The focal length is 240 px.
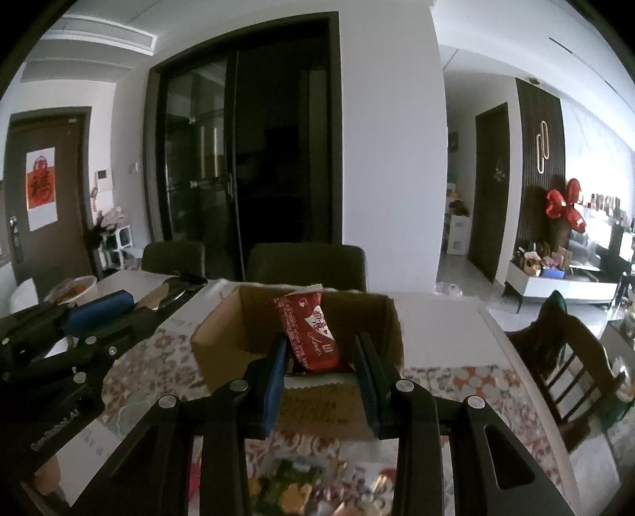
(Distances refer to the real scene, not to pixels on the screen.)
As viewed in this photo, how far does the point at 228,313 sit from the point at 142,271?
82.0cm

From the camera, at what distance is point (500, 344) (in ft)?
1.362

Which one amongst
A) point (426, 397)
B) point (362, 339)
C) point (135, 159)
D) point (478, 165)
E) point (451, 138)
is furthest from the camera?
point (451, 138)

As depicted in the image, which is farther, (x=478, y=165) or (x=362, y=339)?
(x=478, y=165)

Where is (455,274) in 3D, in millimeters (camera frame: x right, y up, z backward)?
(1613, -10, -2651)

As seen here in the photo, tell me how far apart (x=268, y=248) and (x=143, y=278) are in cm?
54.2

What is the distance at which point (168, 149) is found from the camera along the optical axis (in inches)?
58.34

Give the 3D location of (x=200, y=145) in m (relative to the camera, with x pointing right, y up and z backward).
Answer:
(-0.883, 0.927, -1.449)

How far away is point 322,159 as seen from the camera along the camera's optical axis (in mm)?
1384

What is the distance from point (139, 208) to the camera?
1.590 m

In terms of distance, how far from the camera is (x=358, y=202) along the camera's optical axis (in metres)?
1.322

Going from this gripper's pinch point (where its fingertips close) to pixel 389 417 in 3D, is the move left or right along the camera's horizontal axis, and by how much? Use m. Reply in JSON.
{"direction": "right", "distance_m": 0.020}

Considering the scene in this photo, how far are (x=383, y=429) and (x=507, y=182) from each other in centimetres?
295.0

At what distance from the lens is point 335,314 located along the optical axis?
1.162ft

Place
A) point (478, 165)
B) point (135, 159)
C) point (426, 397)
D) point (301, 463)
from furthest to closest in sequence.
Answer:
point (478, 165), point (135, 159), point (301, 463), point (426, 397)

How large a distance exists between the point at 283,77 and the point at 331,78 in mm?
406

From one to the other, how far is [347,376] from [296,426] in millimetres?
233

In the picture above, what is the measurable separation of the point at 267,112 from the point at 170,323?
144.1 cm

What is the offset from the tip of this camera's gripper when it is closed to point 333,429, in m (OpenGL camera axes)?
(0.013, -0.157, -0.129)

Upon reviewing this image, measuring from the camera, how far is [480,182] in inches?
104.25

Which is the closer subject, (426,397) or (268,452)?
(426,397)

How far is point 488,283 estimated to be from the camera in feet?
7.730

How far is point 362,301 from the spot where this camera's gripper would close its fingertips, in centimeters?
21.9

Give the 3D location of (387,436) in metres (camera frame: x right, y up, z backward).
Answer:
(0.021, -0.052, -0.063)

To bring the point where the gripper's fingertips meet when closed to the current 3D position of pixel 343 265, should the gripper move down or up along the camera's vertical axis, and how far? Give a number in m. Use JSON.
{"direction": "up", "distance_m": 0.058}

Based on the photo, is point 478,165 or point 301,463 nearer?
point 301,463

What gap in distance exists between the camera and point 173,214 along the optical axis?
170.0 cm
